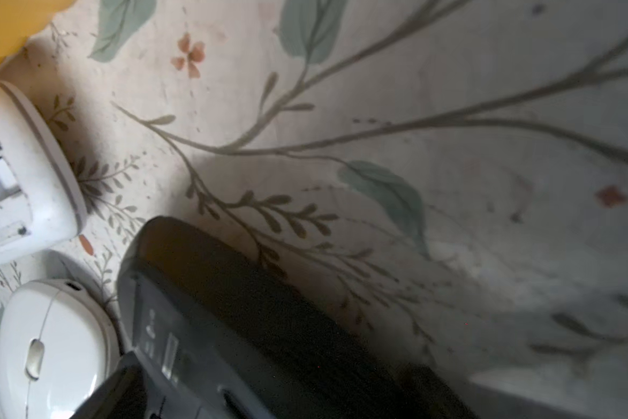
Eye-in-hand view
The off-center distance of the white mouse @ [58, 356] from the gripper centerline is 4 in left.
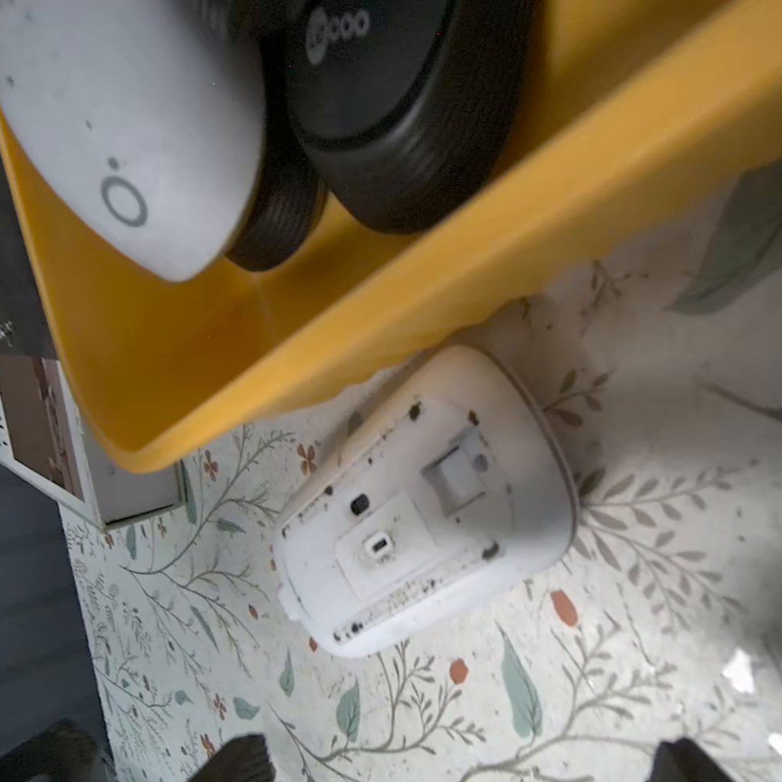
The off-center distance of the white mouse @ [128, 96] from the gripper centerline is 3 in left.
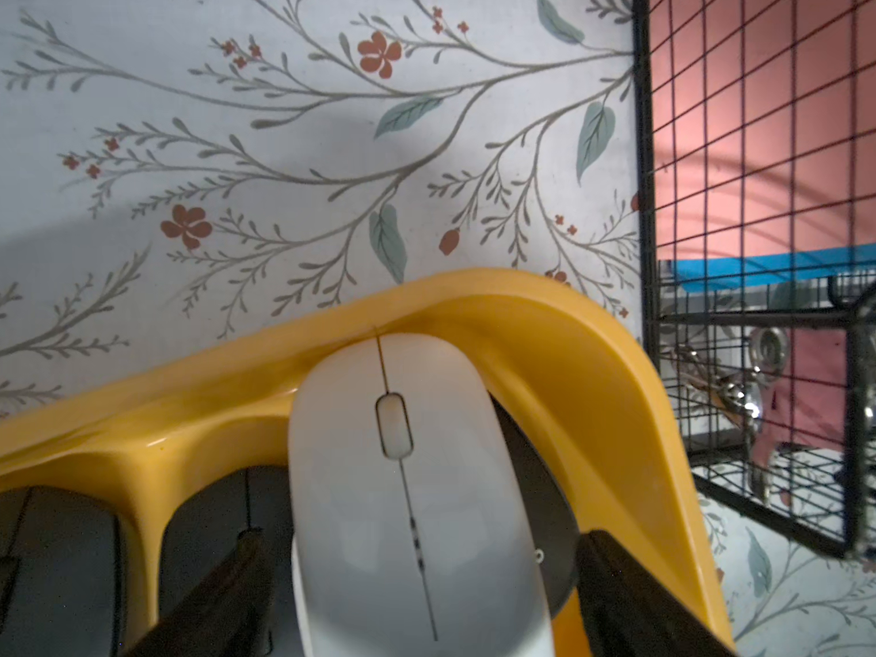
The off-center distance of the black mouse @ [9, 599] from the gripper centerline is 4 in left.
